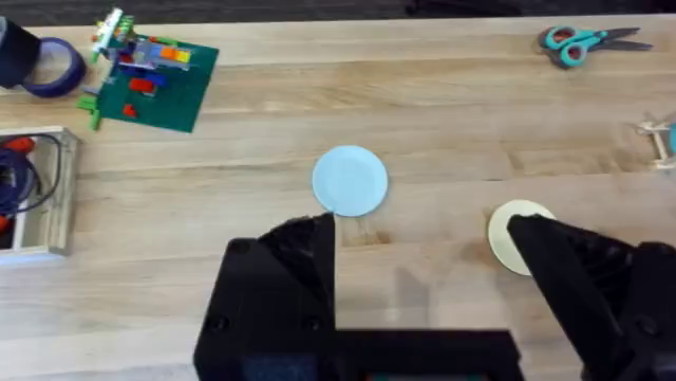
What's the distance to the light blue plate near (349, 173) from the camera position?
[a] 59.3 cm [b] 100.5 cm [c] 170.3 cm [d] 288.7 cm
a
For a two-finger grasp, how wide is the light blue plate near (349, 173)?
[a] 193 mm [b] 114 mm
b
